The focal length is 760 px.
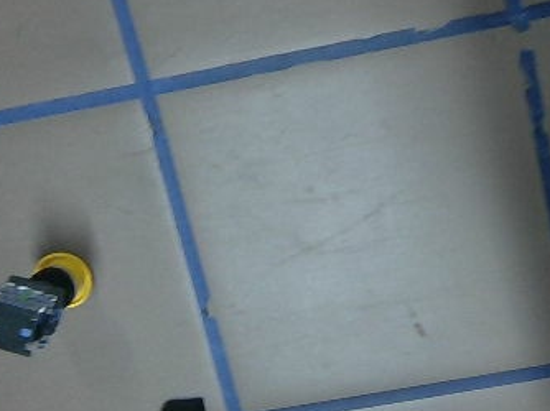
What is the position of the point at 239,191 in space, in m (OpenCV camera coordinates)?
(-0.023, -0.009, 0.508)

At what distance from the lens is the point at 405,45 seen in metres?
0.463

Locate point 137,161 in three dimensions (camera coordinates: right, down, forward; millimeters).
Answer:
(-89, -29, 514)

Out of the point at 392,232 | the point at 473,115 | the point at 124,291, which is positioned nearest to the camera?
the point at 473,115

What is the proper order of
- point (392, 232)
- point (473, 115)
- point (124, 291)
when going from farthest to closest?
point (124, 291) > point (392, 232) > point (473, 115)

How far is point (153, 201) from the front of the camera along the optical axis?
52.0 centimetres

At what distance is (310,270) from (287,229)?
0.032 m

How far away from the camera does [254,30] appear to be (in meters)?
0.477

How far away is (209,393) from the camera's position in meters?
0.552

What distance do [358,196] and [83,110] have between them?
186 millimetres

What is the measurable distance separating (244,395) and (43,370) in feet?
0.464

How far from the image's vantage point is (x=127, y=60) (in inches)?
19.54

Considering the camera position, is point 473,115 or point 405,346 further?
point 405,346

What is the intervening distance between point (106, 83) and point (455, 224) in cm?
24.3

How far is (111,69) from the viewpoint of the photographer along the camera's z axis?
0.500 metres

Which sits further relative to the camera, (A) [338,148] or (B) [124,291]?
(B) [124,291]

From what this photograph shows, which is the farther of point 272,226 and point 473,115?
point 272,226

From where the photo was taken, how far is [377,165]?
48.7 cm

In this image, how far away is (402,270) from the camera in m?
0.504

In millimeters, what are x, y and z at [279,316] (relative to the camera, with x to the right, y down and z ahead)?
(3, 75, 528)

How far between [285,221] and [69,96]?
161mm

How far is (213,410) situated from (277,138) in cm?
19.9

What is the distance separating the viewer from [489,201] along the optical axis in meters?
0.481
